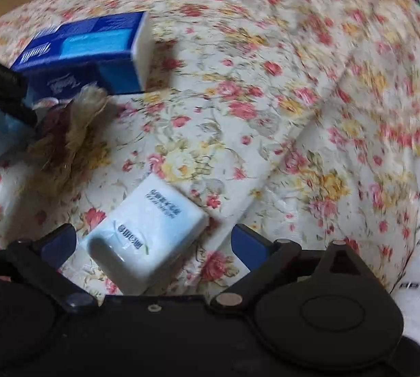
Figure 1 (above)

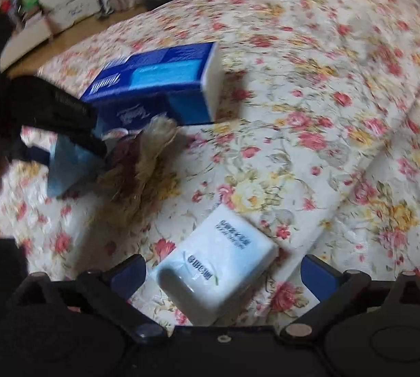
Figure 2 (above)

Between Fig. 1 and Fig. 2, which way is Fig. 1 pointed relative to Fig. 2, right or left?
Right

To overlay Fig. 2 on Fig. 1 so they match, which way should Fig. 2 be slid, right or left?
Left

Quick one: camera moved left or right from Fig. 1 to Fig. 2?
Left

